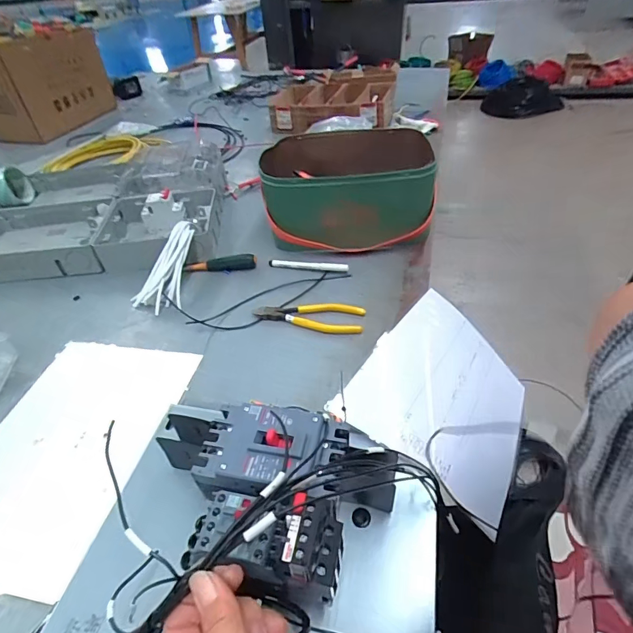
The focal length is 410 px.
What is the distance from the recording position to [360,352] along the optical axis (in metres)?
0.551

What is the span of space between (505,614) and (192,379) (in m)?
0.409

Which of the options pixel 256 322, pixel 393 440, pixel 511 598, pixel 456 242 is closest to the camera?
pixel 511 598

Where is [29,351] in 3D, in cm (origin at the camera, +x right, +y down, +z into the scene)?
(-40.5, 4.9, 57.9)

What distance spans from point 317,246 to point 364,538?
47.2 centimetres

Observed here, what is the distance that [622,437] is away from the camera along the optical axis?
3.84 inches

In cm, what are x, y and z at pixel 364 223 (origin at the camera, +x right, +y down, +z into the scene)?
(8.6, -16.4, 72.5)

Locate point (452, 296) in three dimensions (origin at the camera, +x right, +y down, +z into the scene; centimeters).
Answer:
(53.2, -7.9, 160.9)

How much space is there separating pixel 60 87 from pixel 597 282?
78.10 inches

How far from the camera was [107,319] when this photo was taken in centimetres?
63.7

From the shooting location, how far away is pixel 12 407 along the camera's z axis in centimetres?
52.3

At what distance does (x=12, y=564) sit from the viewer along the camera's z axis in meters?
0.381

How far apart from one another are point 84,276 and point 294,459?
568mm

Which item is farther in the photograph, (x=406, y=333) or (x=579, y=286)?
(x=579, y=286)

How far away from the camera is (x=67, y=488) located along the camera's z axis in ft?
1.429

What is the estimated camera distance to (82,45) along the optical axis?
1.219 m

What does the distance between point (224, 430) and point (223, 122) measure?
1.091m

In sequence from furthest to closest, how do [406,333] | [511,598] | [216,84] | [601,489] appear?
[216,84] → [406,333] → [511,598] → [601,489]

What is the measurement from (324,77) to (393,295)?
120.5 cm

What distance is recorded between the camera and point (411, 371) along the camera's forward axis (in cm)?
50.7

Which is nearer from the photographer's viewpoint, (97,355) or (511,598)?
(511,598)

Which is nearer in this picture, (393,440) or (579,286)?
(393,440)

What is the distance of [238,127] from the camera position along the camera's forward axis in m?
1.217
